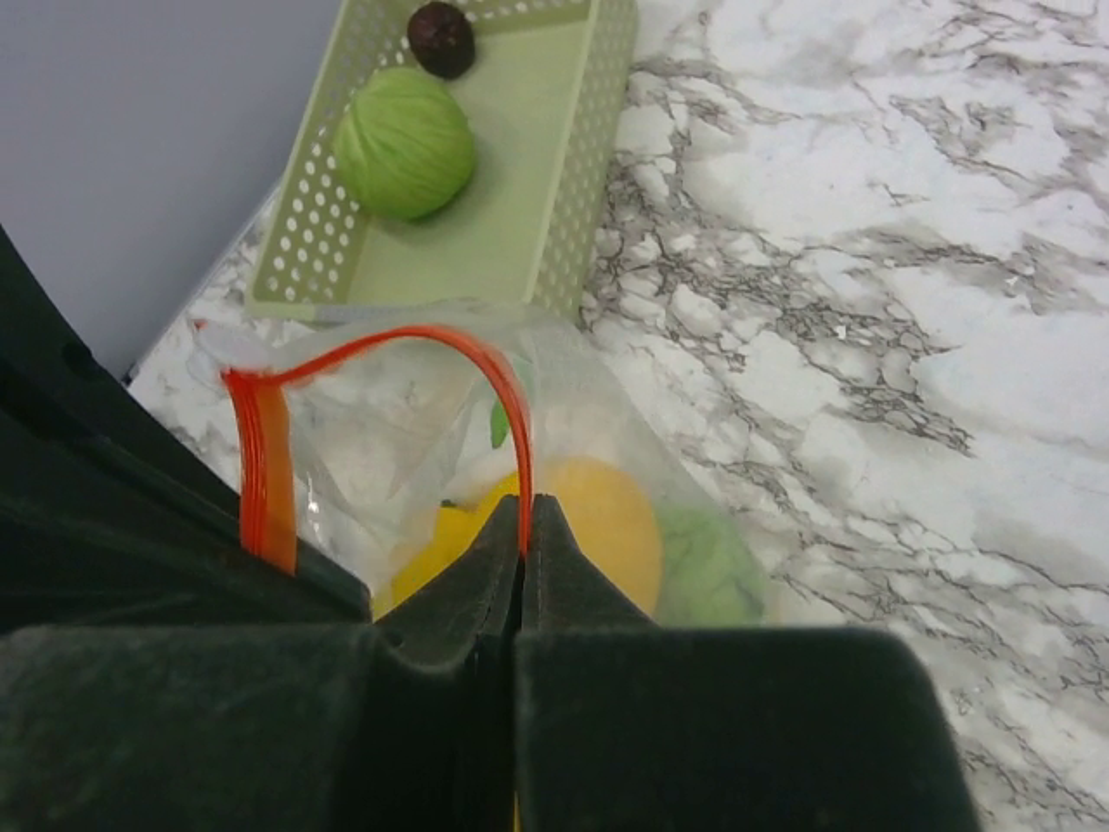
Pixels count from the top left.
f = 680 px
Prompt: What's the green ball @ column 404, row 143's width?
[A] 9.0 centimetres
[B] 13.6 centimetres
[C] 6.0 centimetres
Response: A

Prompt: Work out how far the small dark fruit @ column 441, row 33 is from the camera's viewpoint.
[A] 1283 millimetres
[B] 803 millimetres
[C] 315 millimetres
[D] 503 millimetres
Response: D

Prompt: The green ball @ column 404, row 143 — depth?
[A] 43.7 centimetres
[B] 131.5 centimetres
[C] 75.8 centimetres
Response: A

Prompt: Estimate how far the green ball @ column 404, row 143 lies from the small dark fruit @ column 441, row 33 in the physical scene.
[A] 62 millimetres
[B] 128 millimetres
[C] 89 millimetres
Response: B

